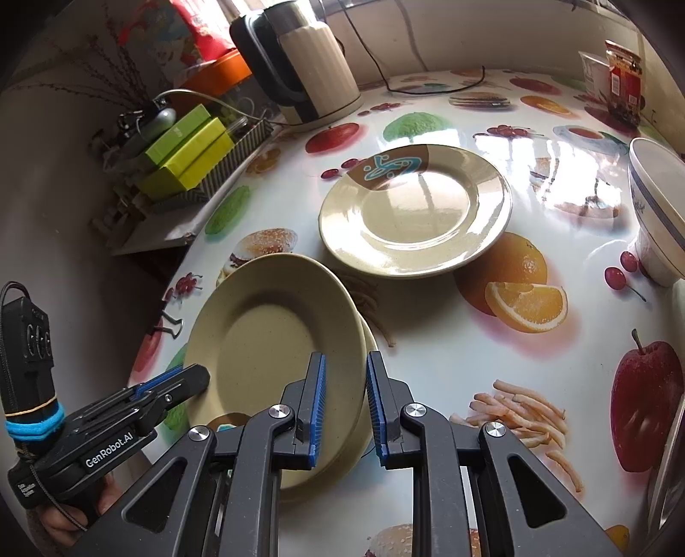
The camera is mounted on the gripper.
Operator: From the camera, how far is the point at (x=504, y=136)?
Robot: Close to 20.8 cm.
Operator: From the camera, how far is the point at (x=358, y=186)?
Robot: Close to 21.9 cm.
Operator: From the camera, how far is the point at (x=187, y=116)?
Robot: Close to 35.5 cm.
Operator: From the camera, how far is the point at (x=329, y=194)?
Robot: Close to 21.8 cm.
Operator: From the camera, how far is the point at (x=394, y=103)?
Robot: Close to 33.6 cm.
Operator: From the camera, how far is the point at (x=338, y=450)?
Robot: Close to 10.3 cm.
